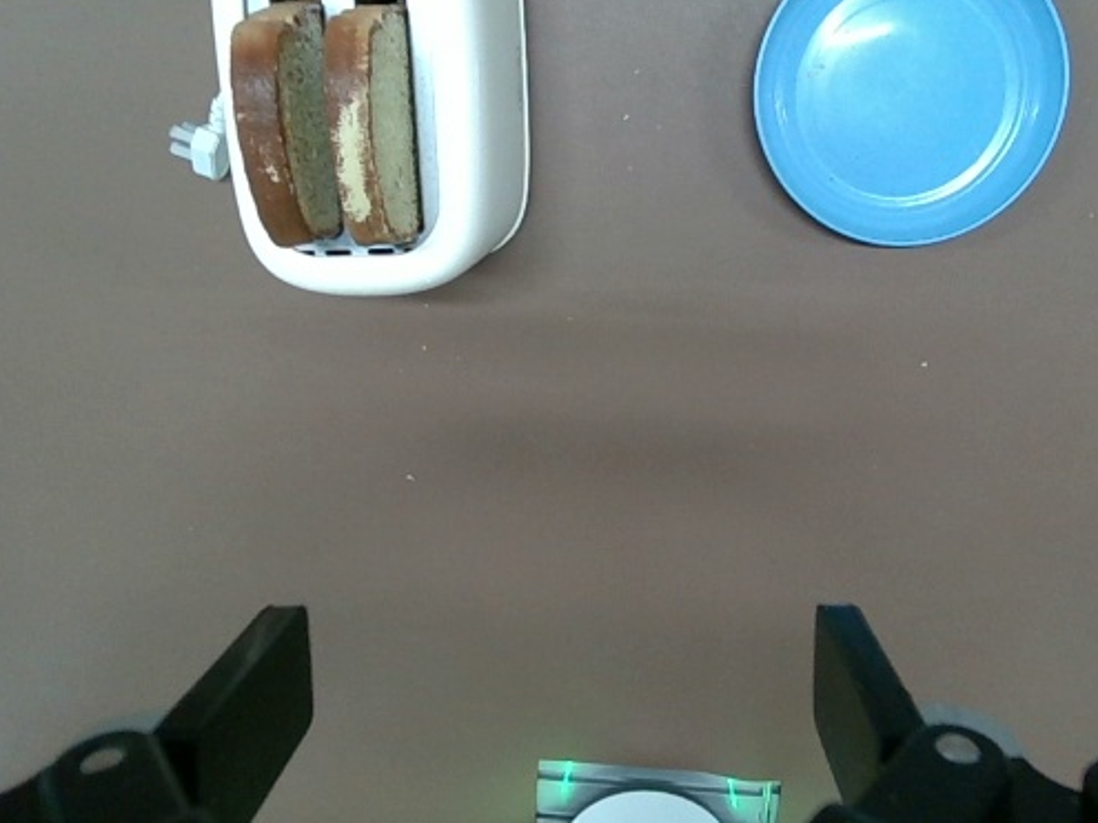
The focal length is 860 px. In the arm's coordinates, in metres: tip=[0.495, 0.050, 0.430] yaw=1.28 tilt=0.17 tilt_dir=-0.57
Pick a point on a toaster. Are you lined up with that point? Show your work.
Toaster: pixel (469, 92)
Where the gripper would land: (633, 233)
Offset right in the image ≈ -0.075 m
Offset up in the image ≈ 0.097 m
Image right, in the arm's axes = (cos(yaw), sin(yaw)) = (cos(1.28), sin(1.28)) = (0.287, 0.958)
Image up, in the arm's axes = (-sin(yaw), cos(yaw)) = (-0.958, 0.287)
Move = offset right × image right + offset up × image up = -0.075 × (0.287, 0.958) + 0.097 × (-0.958, 0.287) = (-0.114, -0.044) m
Goal = tip + move = (0.495, 0.050) + (-0.114, -0.044) = (0.381, 0.006) m
Length of the move = √((-0.114)² + (-0.044)²) = 0.122 m
Lined up (within 0.02 m)? 0.122 ≥ 0.02, so no
